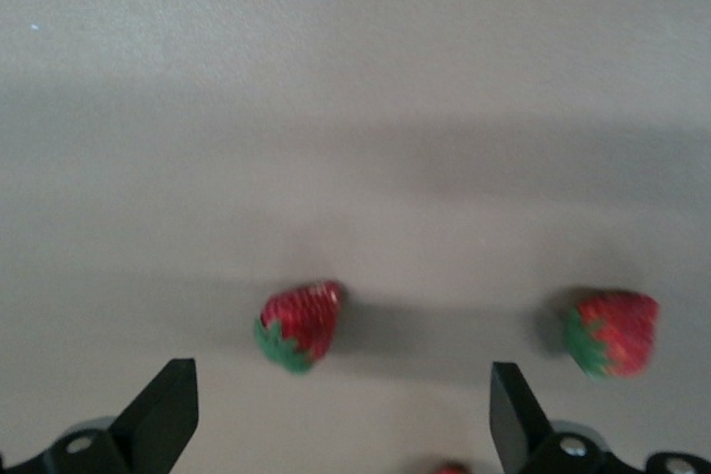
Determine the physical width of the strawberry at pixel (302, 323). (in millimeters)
29 millimeters.
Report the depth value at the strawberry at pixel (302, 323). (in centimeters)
18.4 centimeters.
